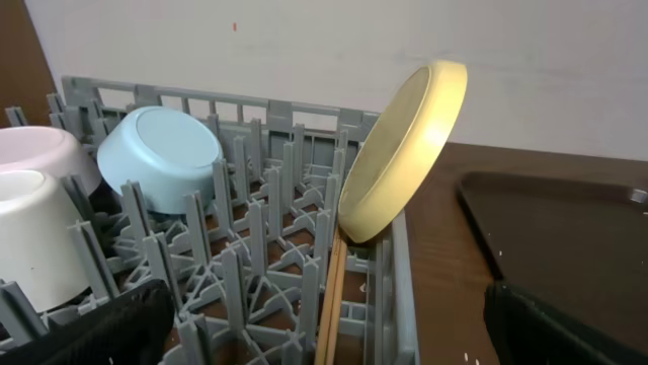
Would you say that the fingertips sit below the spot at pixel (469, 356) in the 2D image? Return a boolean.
False.
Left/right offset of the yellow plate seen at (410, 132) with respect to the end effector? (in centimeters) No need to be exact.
6 centimeters right to line up with the yellow plate seen at (410, 132).
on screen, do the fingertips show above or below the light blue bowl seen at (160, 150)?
In the image, the fingertips are below the light blue bowl seen at (160, 150).
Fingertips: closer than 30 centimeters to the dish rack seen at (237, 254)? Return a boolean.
True
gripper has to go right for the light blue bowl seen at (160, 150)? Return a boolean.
False
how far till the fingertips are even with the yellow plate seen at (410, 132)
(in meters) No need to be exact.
Around 0.15 meters to go.
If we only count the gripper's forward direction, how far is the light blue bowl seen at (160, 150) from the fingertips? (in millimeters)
215 millimeters.
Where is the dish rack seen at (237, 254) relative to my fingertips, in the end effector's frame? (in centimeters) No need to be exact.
Measured from the fingertips in gripper coordinates, the dish rack seen at (237, 254) lies 6 centimeters left, 6 centimeters down and 10 centimeters forward.
